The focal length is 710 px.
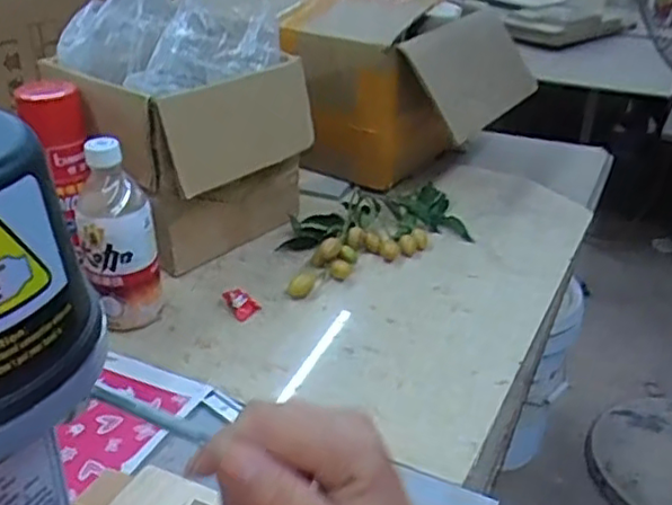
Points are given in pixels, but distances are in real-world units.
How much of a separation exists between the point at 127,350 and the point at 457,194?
0.498 m

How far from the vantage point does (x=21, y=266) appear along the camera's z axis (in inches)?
6.92

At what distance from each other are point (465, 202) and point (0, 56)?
662mm

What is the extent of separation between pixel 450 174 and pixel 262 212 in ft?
1.008

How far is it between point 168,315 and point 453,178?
18.81 inches

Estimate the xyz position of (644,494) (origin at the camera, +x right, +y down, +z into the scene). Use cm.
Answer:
(61.5, 48.3, 142.5)

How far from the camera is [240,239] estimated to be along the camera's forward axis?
85.6 cm

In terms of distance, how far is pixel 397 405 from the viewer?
2.032 feet

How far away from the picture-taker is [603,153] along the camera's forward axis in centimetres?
120.0

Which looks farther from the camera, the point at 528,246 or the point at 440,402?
the point at 528,246

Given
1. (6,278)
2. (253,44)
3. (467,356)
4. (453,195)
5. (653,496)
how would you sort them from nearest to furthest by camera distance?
(6,278), (467,356), (253,44), (453,195), (653,496)

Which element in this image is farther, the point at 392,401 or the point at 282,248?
the point at 282,248

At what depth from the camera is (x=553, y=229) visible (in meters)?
0.916

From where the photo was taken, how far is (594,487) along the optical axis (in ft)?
4.824

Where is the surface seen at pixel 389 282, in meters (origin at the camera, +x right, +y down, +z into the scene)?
(0.058, 0.033, 0.778)

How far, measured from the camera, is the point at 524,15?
6.286 ft

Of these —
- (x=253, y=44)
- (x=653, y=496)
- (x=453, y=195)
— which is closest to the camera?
(x=253, y=44)

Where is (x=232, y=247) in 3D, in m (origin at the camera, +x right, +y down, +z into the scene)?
(-0.123, -0.006, 0.852)

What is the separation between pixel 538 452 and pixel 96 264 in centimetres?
110.2

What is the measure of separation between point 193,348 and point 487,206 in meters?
0.468

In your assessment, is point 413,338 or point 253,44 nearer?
point 413,338

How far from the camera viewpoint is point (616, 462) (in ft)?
4.897

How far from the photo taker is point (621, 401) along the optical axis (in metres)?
1.633
